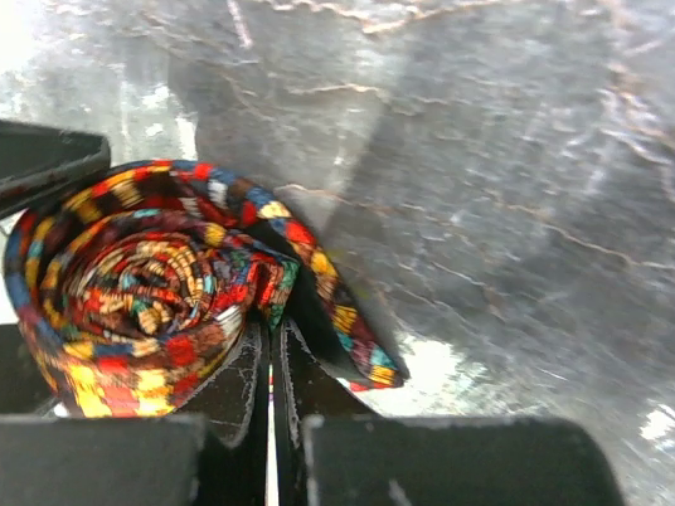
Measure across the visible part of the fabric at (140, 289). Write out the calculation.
Real size ≈ 7.7 cm
Endpoints: (13, 305), (332, 266)
Apparent size = √((332 − 13)² + (305 − 266)²) = 321 px
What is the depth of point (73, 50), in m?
0.158
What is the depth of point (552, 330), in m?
0.092
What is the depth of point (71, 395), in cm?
11.9
